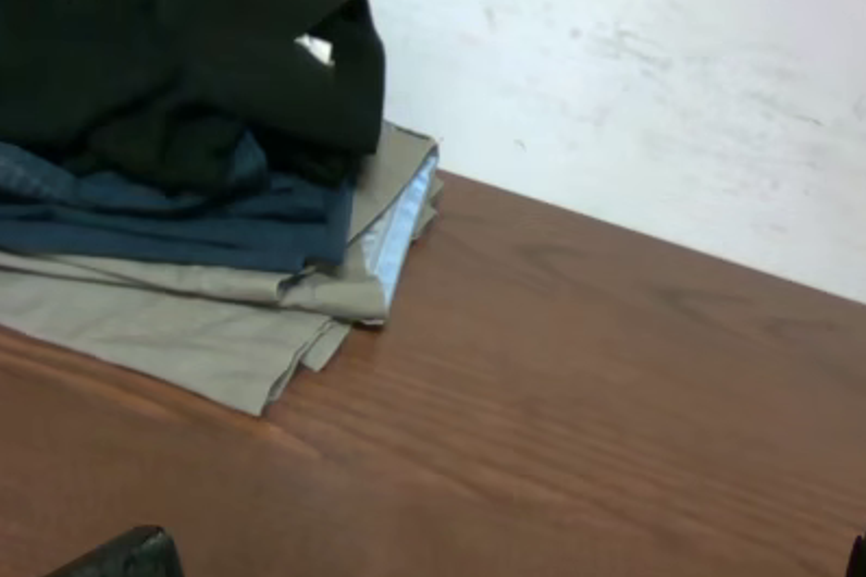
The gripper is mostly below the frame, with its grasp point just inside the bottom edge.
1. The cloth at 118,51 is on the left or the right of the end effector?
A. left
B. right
A.
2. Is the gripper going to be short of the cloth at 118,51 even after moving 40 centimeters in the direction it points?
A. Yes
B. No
B.
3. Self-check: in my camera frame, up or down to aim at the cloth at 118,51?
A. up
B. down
A.
